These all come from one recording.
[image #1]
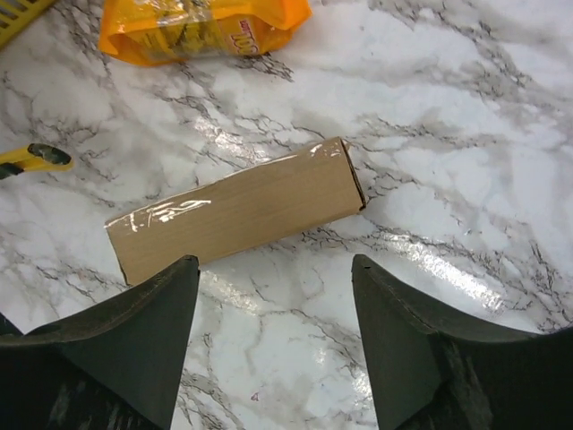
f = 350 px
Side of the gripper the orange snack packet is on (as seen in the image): left
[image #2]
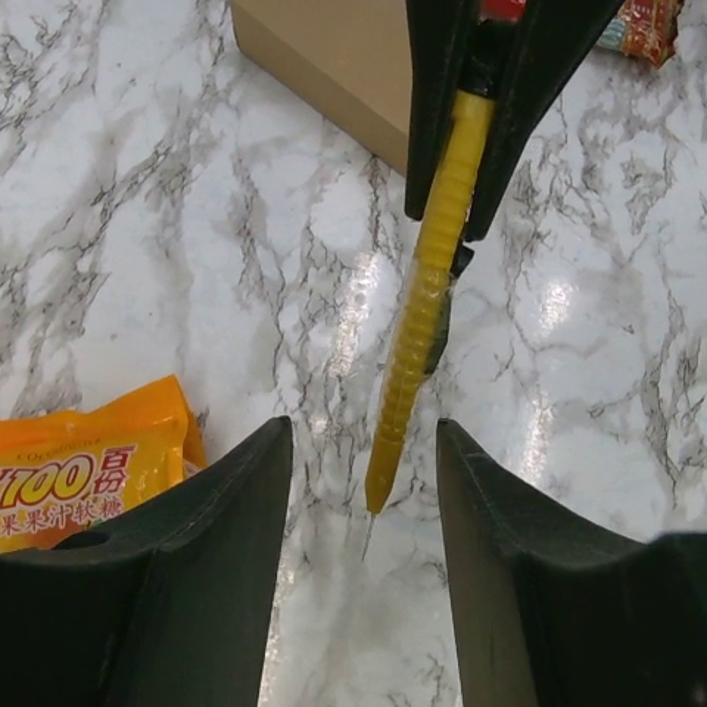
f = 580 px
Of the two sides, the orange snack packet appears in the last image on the left.
